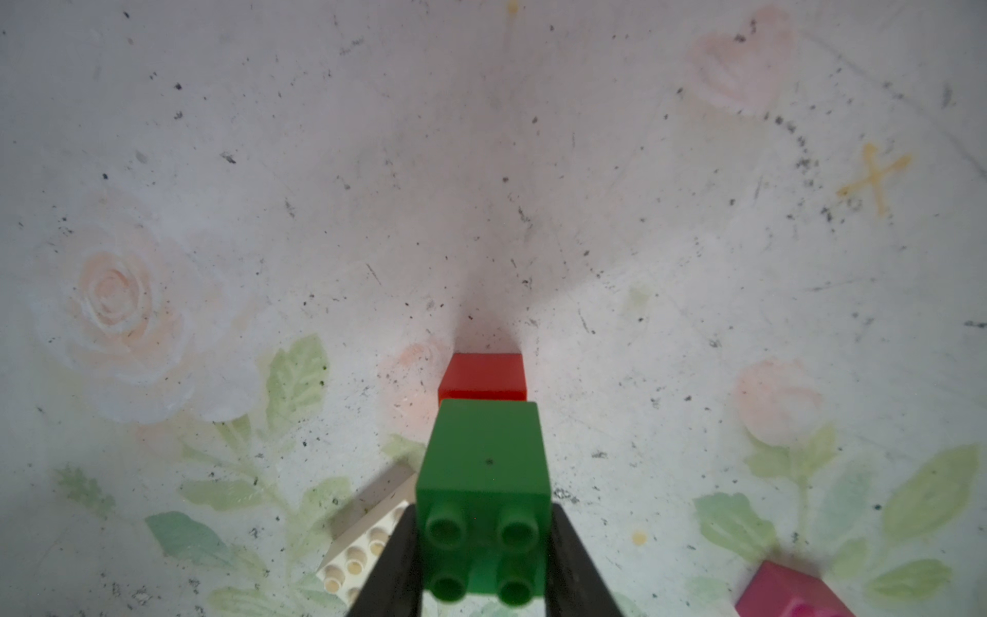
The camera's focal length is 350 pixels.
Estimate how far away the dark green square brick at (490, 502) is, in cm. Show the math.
True size ≈ 3.1 cm
Endpoints: (417, 500), (550, 505)
Size in pixels = √((550 − 417)² + (505 − 500)²) = 133 px
Distance from the camera = focal length × true size / size in pixels = 350 × 3.1 / 133 = 8.2 cm
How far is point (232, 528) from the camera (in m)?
0.190
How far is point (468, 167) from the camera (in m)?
0.141
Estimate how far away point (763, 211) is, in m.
0.138
